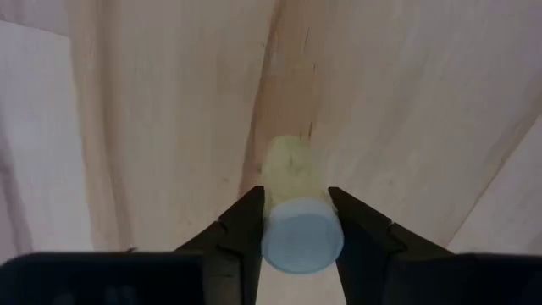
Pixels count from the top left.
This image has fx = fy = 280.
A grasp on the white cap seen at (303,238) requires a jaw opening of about 2.3 cm.
